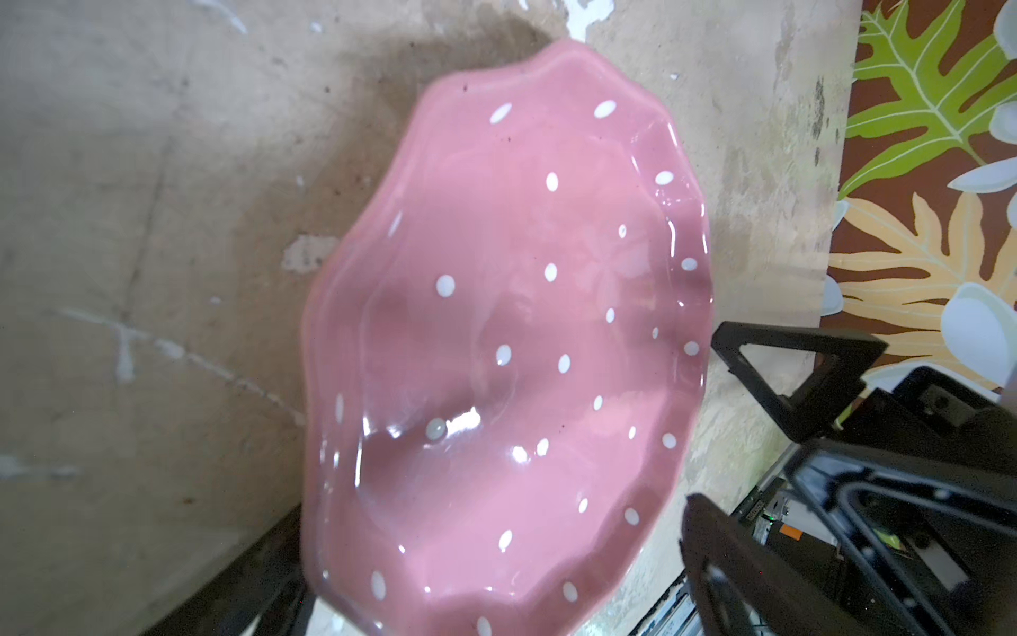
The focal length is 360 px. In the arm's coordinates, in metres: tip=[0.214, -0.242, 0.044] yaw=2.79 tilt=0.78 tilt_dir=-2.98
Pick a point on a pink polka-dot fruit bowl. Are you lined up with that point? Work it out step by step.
Pink polka-dot fruit bowl: pixel (506, 314)
Going straight down, the gripper lands at: (457, 477)
Error right in the picture ≈ 0.020 m
Error up in the picture ≈ 0.048 m
Picture right, in the arm's axes = (cos(yaw), sin(yaw)) = (cos(2.79), sin(2.79)) = (-0.939, 0.344)
Picture up, in the arm's axes = (-sin(yaw), cos(yaw)) = (-0.344, -0.939)
Move = error right · picture right + error up · picture up = 0.020 · (-0.939, 0.344) + 0.048 · (-0.344, -0.939) = (-0.035, -0.038) m
Goal = tip + move = (0.214, -0.242) + (-0.035, -0.038) = (0.179, -0.280) m
Distance to move = √((-0.035)² + (-0.038)²) = 0.052 m
Lined up (within 0.02 m)? 0.052 ≥ 0.02, so no
